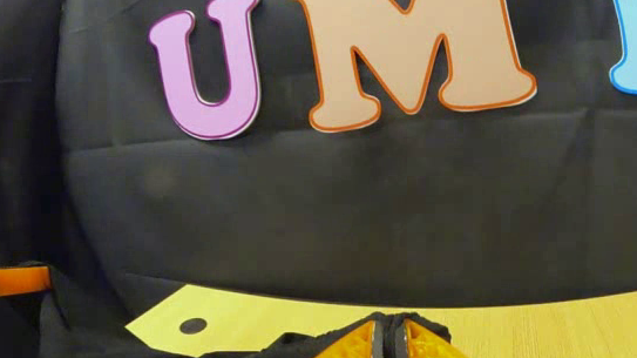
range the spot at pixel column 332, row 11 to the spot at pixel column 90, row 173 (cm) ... 73.9
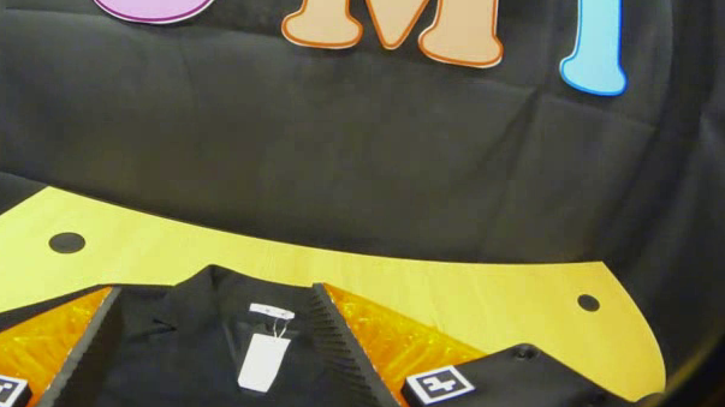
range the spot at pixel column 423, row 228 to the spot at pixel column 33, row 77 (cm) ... 75.6
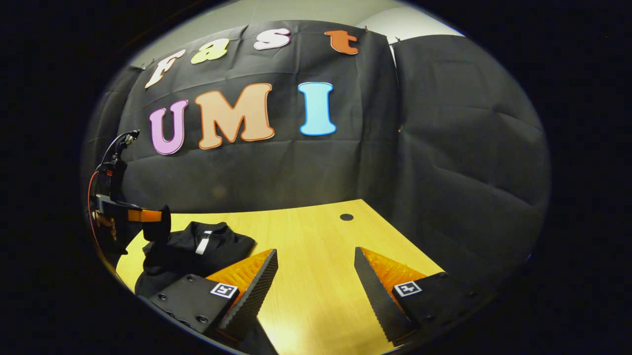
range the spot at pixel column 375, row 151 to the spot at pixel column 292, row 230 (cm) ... 59.4
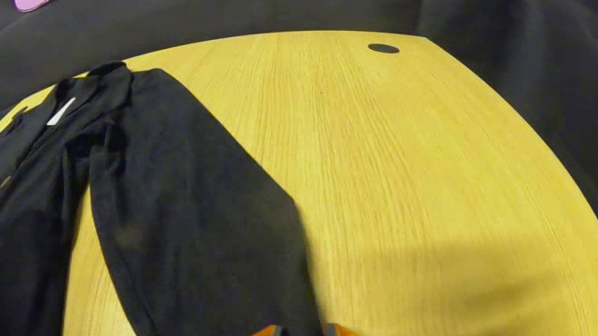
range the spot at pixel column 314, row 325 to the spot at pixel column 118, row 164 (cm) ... 23.1
